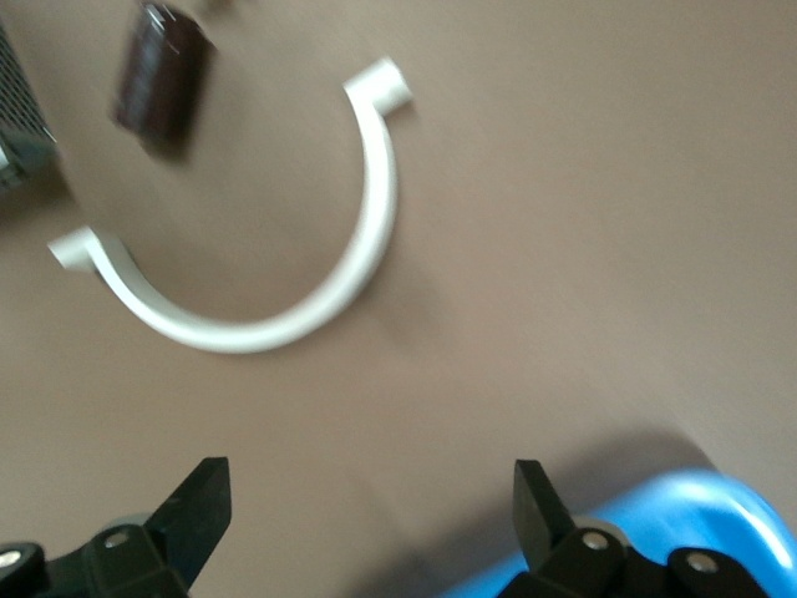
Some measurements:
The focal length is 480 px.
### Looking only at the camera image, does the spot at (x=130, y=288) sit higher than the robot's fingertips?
Yes.

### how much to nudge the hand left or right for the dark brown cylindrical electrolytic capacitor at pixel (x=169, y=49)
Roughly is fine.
About 0.10 metres left.

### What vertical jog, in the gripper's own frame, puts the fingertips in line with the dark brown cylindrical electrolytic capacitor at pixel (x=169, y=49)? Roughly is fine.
Just 0.18 metres up.

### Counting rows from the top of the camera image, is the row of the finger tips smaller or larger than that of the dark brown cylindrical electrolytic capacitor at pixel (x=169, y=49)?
The row number is larger for the finger tips.

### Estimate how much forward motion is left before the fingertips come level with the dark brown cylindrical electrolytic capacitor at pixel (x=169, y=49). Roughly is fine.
0.09 metres.

